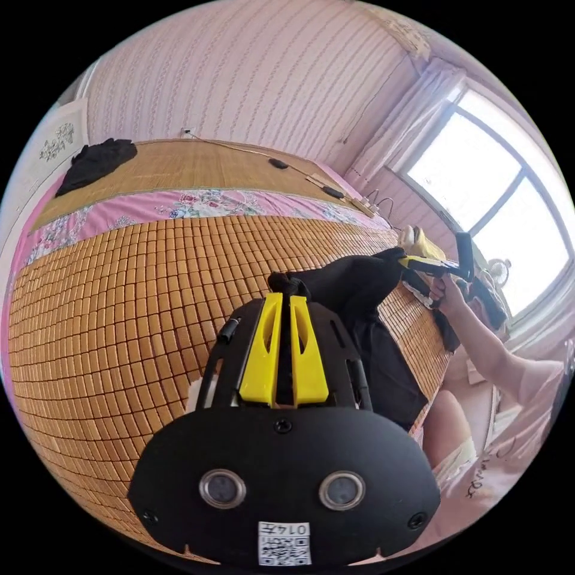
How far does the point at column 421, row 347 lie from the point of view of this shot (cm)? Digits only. 54.9
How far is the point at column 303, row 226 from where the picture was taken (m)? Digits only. 0.638
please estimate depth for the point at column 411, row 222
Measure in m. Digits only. 1.440
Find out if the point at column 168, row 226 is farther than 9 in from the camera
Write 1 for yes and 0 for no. 1
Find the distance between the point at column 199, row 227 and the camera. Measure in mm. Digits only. 432
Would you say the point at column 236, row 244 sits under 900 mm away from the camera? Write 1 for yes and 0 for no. 1
